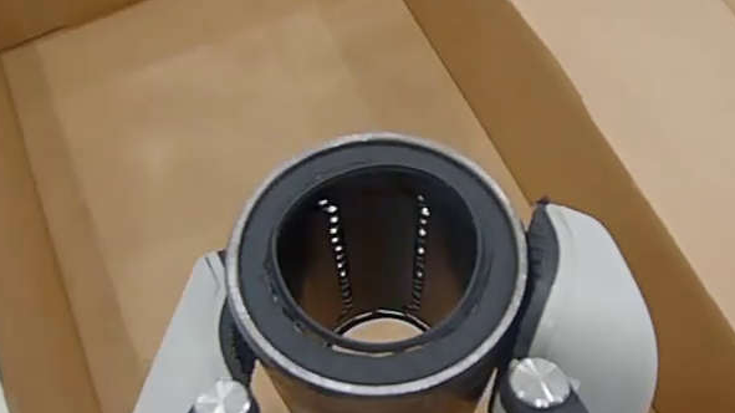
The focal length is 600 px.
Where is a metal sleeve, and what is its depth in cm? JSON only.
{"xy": [369, 403], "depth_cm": 9.8}
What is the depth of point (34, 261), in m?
0.230
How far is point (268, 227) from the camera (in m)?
0.110
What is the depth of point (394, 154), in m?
0.116
